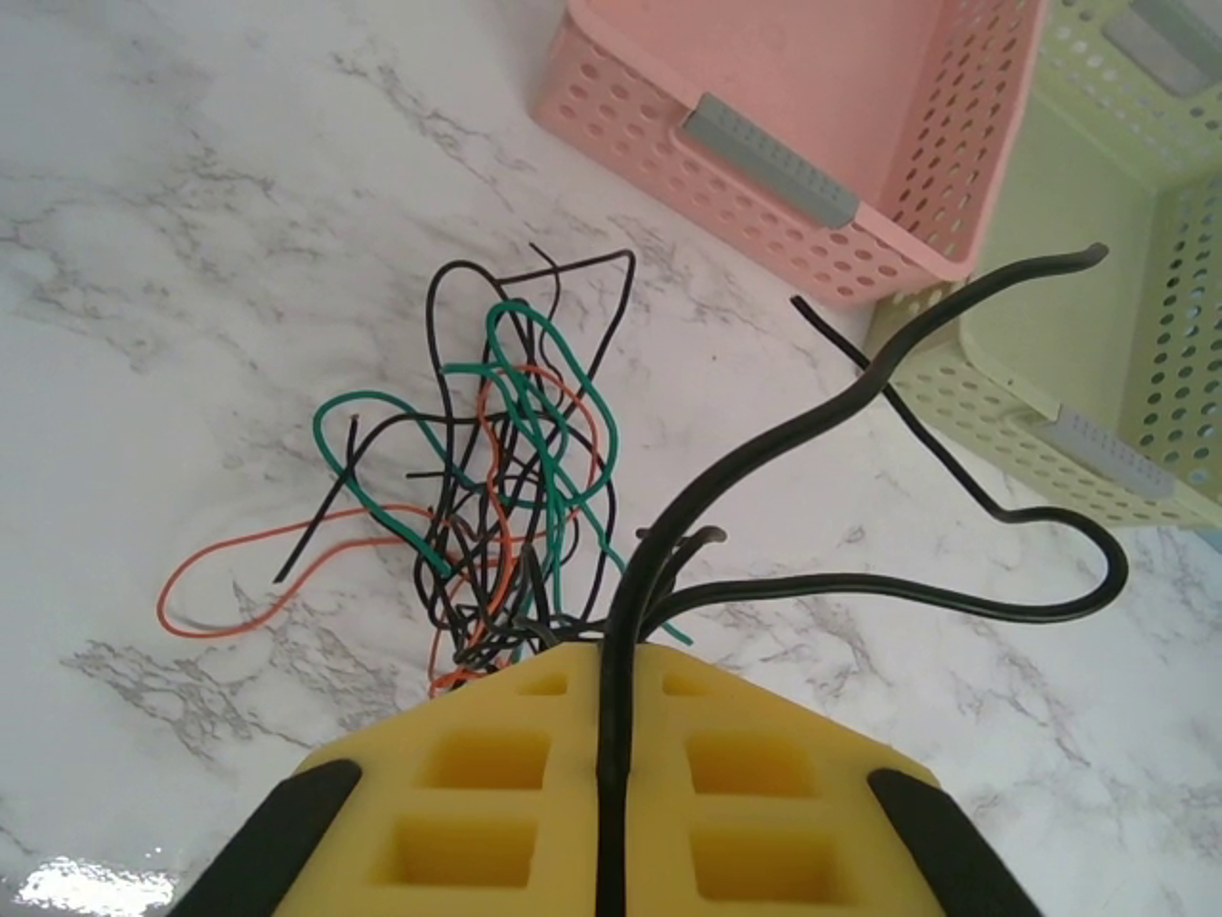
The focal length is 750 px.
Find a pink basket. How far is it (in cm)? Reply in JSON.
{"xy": [764, 172], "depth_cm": 30.1}
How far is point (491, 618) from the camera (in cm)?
29.7
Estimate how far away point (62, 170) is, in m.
0.276
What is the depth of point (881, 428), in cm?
40.3
